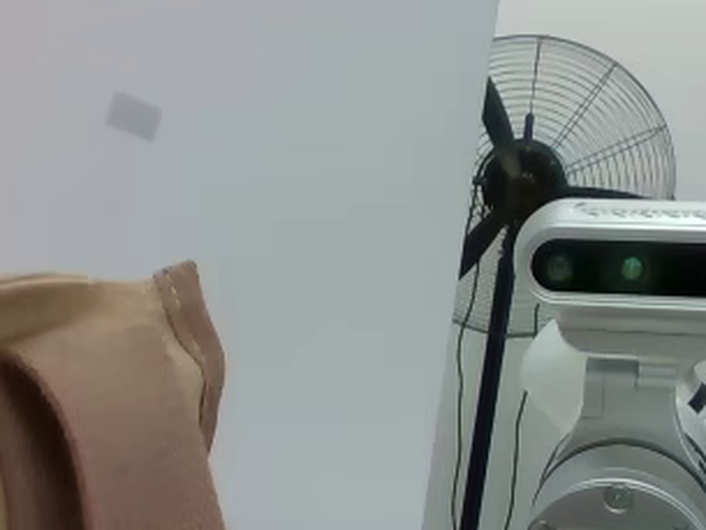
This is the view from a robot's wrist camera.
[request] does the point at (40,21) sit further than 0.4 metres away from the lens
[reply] yes
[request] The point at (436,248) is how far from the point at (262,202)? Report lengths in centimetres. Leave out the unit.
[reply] 11.0
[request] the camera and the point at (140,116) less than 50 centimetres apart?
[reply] no
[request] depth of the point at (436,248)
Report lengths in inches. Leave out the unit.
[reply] 33.9
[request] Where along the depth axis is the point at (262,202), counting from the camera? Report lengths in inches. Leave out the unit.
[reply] 34.1
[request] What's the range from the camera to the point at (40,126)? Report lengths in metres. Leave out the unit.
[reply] 0.875
